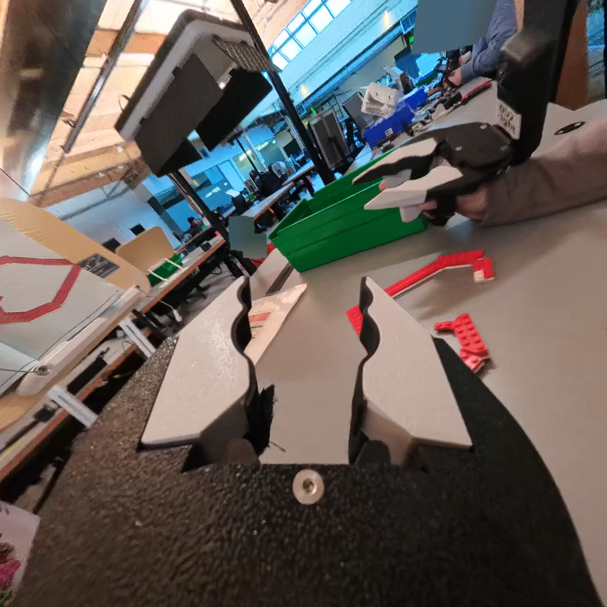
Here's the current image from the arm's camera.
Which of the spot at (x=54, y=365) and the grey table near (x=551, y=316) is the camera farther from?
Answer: The spot at (x=54, y=365)
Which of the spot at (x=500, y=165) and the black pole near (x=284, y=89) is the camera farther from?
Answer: The black pole near (x=284, y=89)
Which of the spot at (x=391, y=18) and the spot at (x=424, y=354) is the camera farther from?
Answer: The spot at (x=391, y=18)
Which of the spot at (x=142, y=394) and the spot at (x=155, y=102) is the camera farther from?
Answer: The spot at (x=155, y=102)
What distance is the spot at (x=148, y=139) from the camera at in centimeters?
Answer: Roughly 52cm
